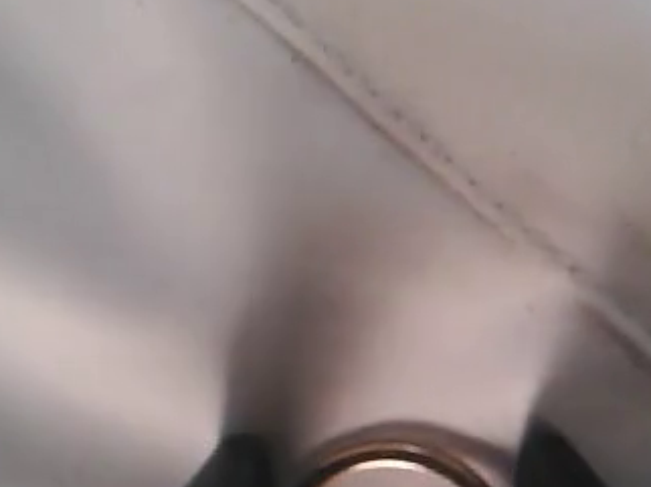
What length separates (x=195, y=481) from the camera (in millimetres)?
103

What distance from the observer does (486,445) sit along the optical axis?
0.12 meters

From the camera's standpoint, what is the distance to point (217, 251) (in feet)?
0.41

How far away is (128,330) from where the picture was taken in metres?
0.12

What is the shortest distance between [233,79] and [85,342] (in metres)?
0.04

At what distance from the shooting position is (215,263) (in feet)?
0.41

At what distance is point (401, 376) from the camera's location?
123 millimetres

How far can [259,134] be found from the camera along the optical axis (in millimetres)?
125

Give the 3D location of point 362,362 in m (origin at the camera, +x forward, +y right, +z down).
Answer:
(0.123, 0.005, 0.015)

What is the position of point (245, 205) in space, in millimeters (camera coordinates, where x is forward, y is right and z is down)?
(125, -10, -5)

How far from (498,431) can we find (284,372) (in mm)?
28

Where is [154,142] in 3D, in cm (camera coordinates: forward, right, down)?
(12.6, -2.1, -1.3)

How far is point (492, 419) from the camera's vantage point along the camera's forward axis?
0.12m

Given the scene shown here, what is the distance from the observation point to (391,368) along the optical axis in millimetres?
123
